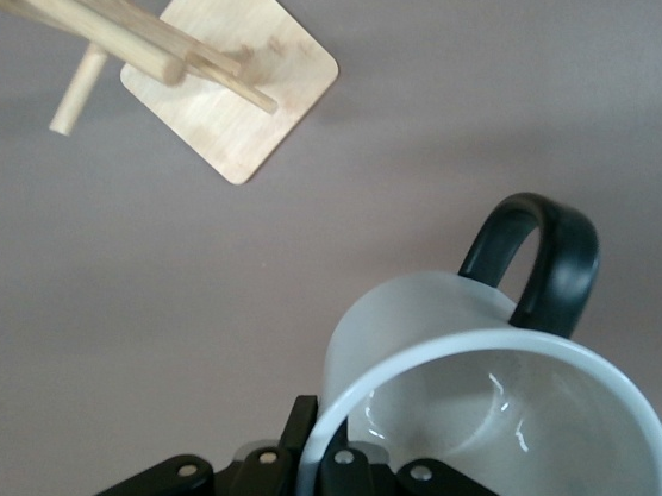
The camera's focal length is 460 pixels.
**What is the depth value of pixel column 585, row 51, in centimeters?**
Approximately 43.7 centimeters.

**need distance pixel column 419, row 90 to pixel column 304, row 228
Use centimeters.**
Approximately 18.3 centimeters.

**Am I right that pixel column 626, row 143 is closer to the camera than pixel column 98, row 29, or not? True or false?**
False.

**I need to know if pixel column 419, row 90 is closer than 100 centimeters to the camera. True or false?**
True.

**Say whether pixel column 304, row 228 is located less than 100 centimeters from the camera that shot this. True or false?**
True.

**Tell me the distance from the viewpoint to pixel column 566, row 213. Use centimeters.**
Approximately 11.3 centimeters.

**Could you tell me how far apart pixel column 98, row 29 and pixel column 626, row 143 really are, in centimeters?**
Approximately 47.2 centimeters.

